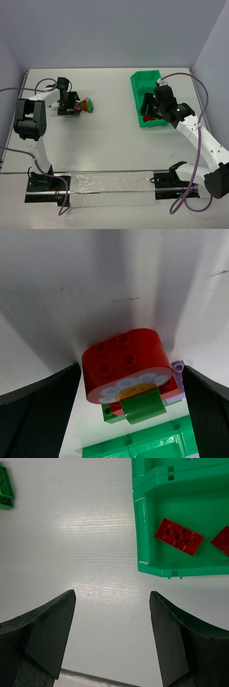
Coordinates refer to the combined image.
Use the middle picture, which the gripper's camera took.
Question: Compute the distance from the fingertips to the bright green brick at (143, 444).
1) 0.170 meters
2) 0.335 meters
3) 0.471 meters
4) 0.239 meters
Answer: 2

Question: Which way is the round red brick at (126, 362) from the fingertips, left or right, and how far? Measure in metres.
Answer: 0.001 meters to the left

